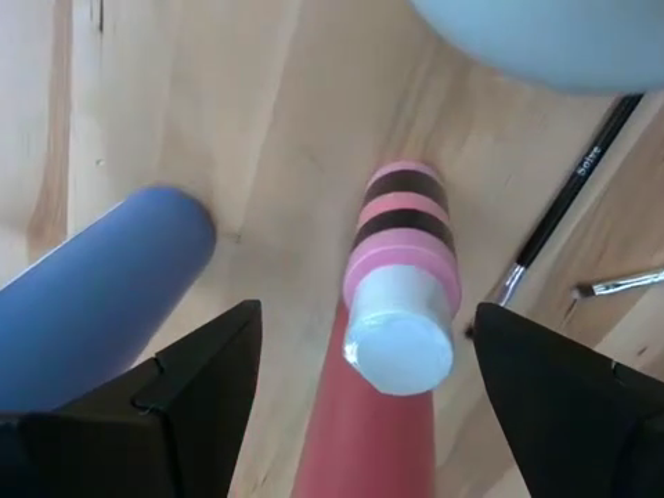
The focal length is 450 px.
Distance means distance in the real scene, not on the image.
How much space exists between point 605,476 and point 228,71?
17.4 cm

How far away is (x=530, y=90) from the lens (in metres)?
0.163

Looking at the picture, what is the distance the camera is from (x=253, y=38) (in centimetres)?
17.0

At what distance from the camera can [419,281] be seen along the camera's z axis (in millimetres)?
112

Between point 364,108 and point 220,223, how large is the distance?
0.087m

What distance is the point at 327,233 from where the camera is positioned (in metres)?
0.207

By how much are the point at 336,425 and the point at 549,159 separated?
128mm

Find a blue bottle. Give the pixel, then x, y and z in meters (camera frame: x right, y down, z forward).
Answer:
(62, 305), at (-0.082, 0.017, 0.134)

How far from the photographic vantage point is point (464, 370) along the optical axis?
9.17 inches

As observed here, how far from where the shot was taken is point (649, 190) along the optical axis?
0.173 metres

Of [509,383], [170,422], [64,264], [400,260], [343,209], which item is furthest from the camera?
[343,209]

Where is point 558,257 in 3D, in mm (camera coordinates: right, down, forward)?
(98, 4, 193)

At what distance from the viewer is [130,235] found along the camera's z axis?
0.170m

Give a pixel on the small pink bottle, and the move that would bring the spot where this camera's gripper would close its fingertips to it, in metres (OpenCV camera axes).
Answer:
[399, 277], offset (0.007, -0.013, 0.003)

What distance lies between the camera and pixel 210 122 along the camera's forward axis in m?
0.190

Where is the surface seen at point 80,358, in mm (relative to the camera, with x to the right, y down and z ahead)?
(-75, 33, 131)

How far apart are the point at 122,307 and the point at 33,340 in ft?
0.108

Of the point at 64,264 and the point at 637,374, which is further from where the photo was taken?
the point at 64,264

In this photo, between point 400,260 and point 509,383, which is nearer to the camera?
point 509,383
